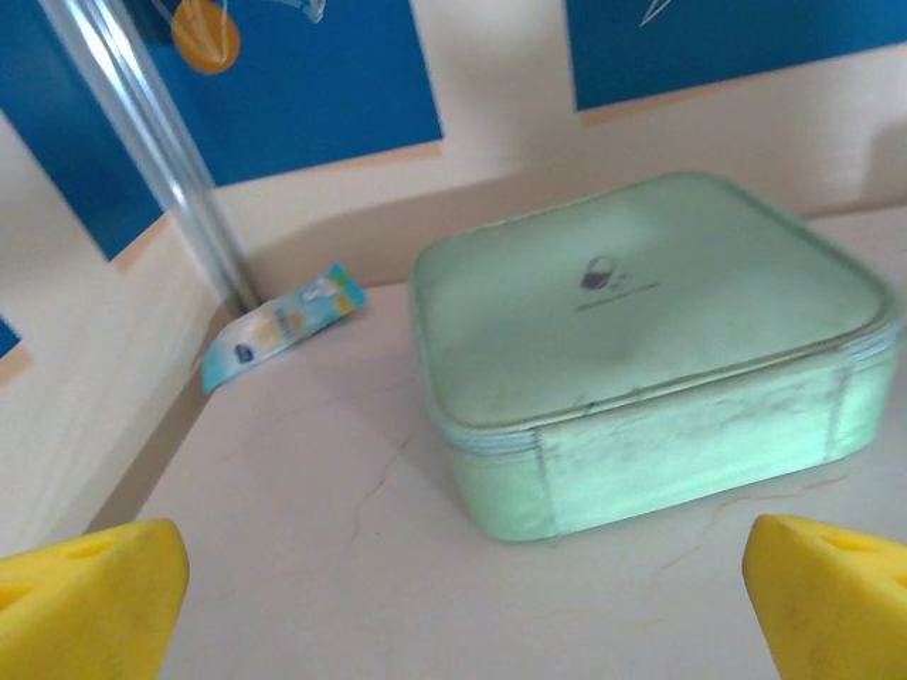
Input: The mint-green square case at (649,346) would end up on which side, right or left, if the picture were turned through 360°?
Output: right
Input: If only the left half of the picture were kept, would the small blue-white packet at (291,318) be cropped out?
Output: no
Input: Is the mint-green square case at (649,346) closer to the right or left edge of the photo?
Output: right
